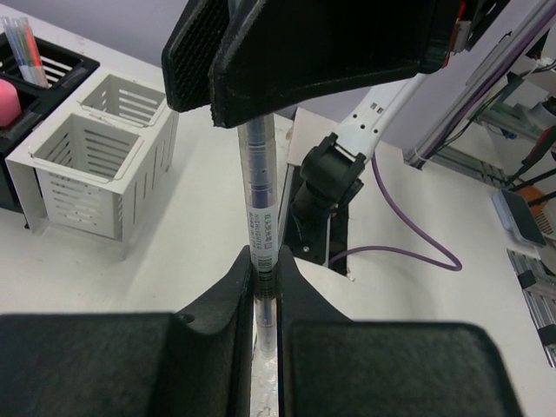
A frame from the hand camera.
(1) What direction, left or right, puts the gripper in line with the black perforated two-compartment organiser box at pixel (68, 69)?
Solution: Left, that's it.
(2) Measured only along the gripper's pointing direction, how far away from the fingertips is the black perforated two-compartment organiser box?
Solution: Approximately 0.346 m.
(3) Exercise: find the lateral displacement from the fingertips to the white organiser at pixel (78, 190).
Solution: 0.200 m to the left or so.
(4) What advance is still needed to bring the fingertips level with the white organiser at pixel (78, 190)?
Solution: Something like 0.166 m.
